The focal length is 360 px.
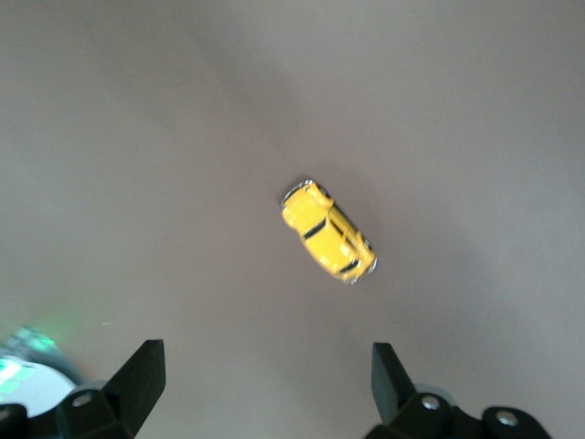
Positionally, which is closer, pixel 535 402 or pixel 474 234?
pixel 474 234

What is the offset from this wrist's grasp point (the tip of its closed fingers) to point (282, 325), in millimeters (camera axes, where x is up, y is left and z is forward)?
(-64, 3, 255)

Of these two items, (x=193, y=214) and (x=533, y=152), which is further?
(x=193, y=214)

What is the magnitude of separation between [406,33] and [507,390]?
14.91 inches

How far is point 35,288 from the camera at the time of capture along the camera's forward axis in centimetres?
49.6

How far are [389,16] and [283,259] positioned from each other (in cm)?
25.0

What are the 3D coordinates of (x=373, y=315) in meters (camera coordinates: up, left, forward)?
(-0.103, -0.086, 0.387)

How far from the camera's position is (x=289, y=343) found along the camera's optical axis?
0.426 metres

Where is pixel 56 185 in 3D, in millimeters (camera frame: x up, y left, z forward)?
(43, 289, 424)

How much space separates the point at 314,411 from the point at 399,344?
0.153 meters

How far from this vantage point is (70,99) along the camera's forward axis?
380mm

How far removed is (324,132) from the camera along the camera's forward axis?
1.090 feet

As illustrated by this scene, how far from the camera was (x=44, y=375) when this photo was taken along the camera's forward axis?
539mm

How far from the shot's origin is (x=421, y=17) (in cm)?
28.3

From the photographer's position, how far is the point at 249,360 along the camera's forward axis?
0.450 metres

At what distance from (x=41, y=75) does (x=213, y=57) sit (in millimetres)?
202

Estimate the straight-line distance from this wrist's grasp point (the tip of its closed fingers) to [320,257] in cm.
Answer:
17.7

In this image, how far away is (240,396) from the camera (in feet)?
1.556

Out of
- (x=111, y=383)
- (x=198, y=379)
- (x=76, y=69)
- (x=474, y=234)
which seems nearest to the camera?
(x=111, y=383)

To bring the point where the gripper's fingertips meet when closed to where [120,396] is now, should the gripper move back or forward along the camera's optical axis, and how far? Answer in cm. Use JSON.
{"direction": "back", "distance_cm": 5.1}

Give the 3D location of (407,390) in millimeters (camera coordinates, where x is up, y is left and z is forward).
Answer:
(-55, -36, 114)

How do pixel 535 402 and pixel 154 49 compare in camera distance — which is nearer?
pixel 154 49

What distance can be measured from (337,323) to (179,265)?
0.198m

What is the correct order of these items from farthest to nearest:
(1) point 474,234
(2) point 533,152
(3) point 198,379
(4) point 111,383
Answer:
(3) point 198,379
(1) point 474,234
(2) point 533,152
(4) point 111,383

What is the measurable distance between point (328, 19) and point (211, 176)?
0.610 ft

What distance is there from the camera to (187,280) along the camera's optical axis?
0.428 m

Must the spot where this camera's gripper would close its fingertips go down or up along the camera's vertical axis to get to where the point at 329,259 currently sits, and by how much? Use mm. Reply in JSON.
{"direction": "up", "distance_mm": 24}
